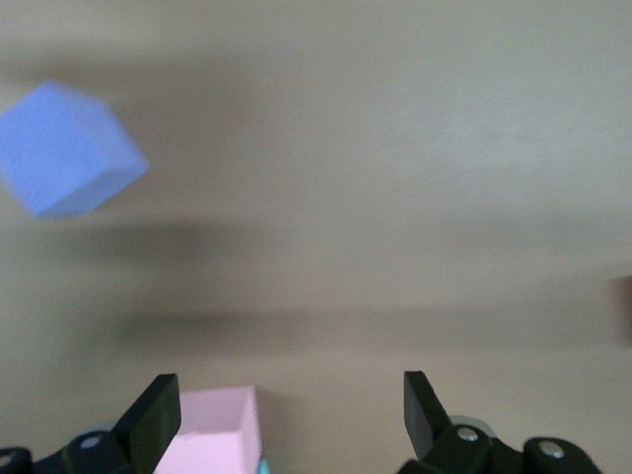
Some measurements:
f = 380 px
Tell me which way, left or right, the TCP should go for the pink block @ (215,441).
Going by the photo, left.
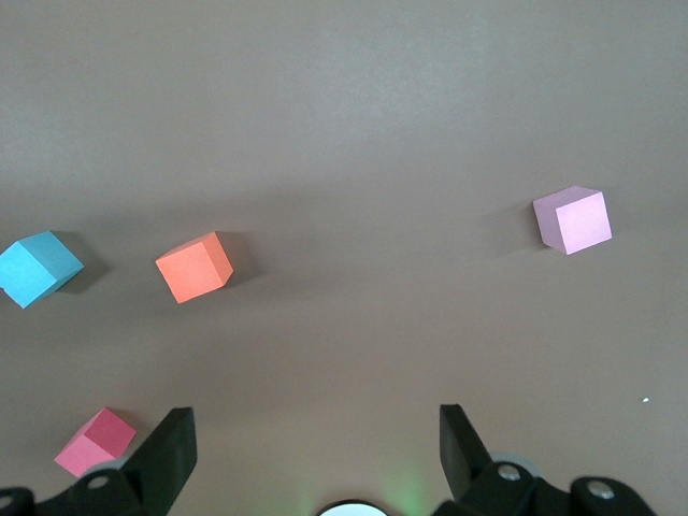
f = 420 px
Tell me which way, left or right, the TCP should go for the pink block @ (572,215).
Going by the photo, right.
